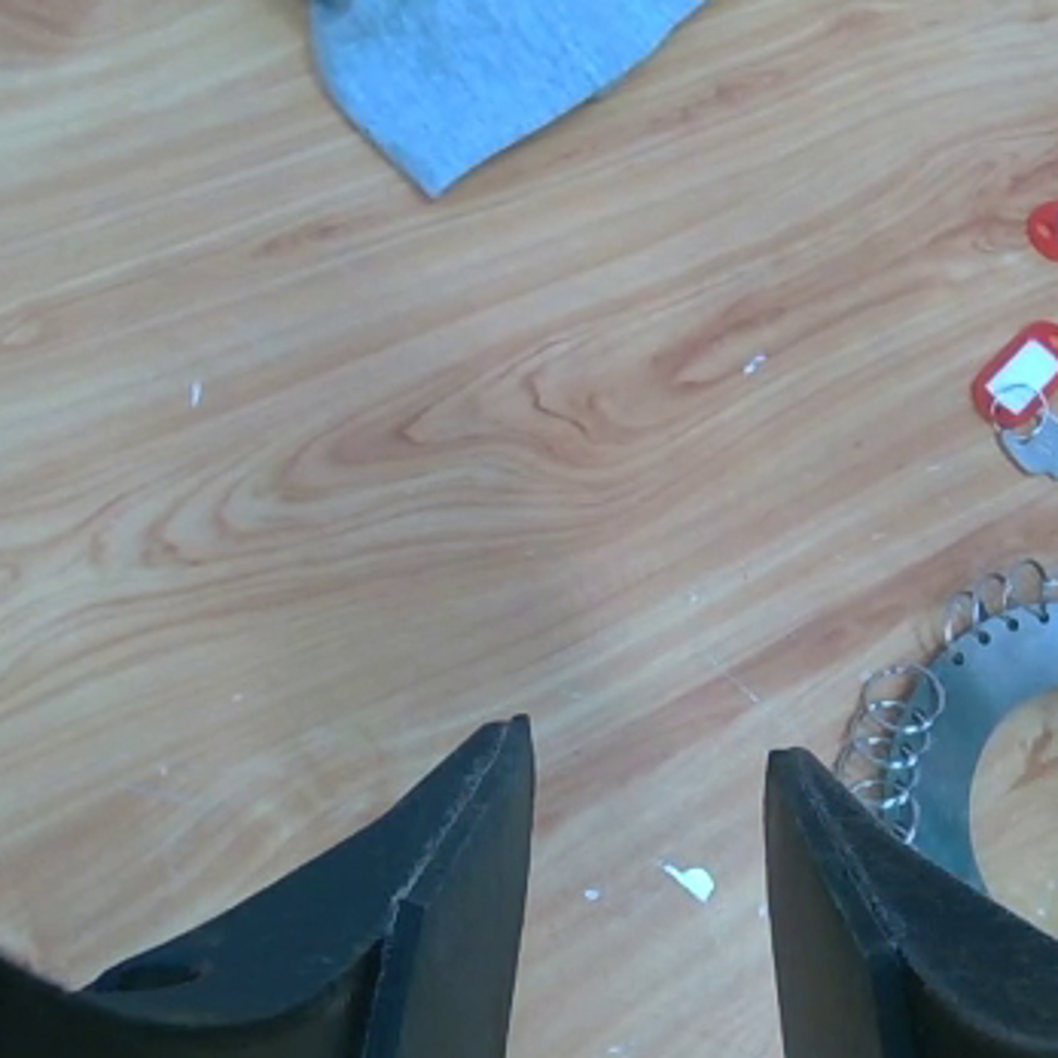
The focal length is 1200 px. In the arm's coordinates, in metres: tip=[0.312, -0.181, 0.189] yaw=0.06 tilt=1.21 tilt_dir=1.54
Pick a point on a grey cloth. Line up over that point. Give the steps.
Grey cloth: at (483, 1)
Where the gripper would land: (495, 893)
Gap right in the image ≈ -0.024 m
Gap up in the image ≈ 0.259 m
Image right, in the arm's axes = (cos(yaw), sin(yaw)) = (cos(0.06), sin(0.06)) = (0.998, 0.060)
Image up, in the arm's axes = (-sin(yaw), cos(yaw)) = (-0.060, 0.998)
Move = gap right · image right + gap up · image up = -0.024 · (0.998, 0.060) + 0.259 · (-0.060, 0.998) = (-0.039, 0.257) m
Target = tip + move = (0.312, -0.181) + (-0.039, 0.257) = (0.273, 0.076) m
Length of the move = √((-0.039)² + 0.257²) = 0.260 m
Already lined up (within 0.02 m)? 0.260 ≥ 0.02, so no
